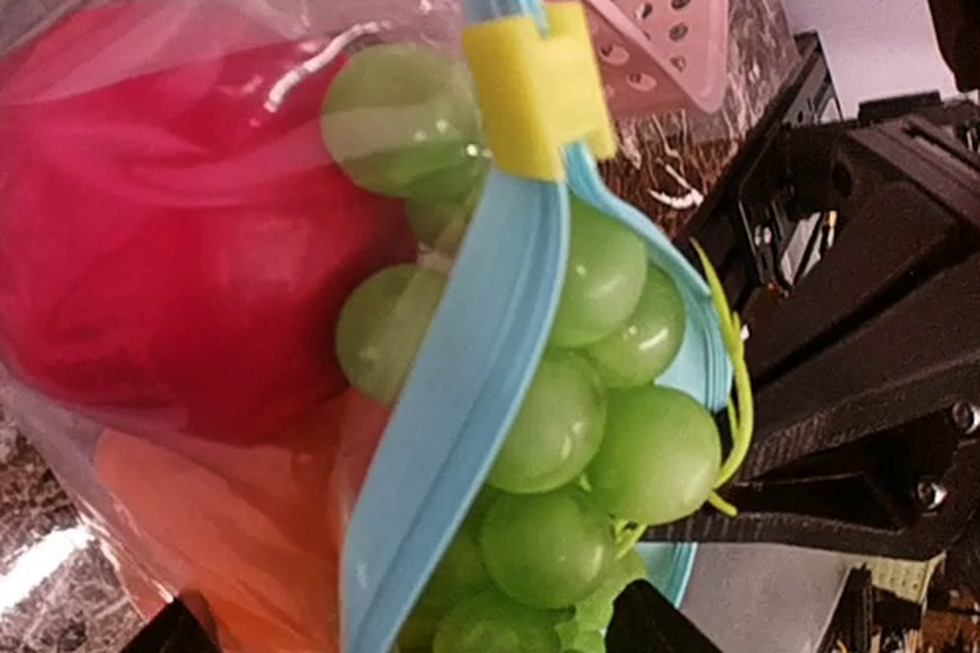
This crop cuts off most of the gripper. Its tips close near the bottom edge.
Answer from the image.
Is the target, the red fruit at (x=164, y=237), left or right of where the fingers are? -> left
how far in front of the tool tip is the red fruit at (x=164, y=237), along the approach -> 10 millimeters
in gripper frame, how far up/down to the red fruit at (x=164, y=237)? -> 58 millimeters up
